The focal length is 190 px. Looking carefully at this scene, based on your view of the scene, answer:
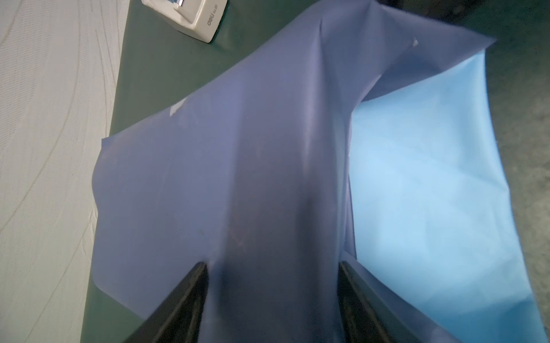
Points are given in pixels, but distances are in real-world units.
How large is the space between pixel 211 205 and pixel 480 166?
0.454ft

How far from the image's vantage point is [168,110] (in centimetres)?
12.8

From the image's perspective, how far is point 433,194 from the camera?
10.8 cm

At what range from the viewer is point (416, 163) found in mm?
113

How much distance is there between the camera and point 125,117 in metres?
0.36

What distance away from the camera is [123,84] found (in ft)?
1.25

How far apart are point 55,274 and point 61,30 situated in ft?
1.36

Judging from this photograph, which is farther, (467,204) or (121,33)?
(121,33)

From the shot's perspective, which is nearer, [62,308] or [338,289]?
[338,289]

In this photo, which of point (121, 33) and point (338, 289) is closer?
point (338, 289)

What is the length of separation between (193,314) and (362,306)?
66 mm

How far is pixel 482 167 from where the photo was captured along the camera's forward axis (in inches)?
3.85

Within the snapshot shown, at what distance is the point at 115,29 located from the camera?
1.269ft

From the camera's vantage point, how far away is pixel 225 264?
0.09 meters

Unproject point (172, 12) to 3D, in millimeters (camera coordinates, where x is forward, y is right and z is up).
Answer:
(220, -114, 164)

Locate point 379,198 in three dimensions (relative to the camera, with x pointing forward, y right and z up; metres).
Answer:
(0.123, 0.068, -0.019)

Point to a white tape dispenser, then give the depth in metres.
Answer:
(190,14), 0.205 metres

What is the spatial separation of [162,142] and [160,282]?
81 millimetres
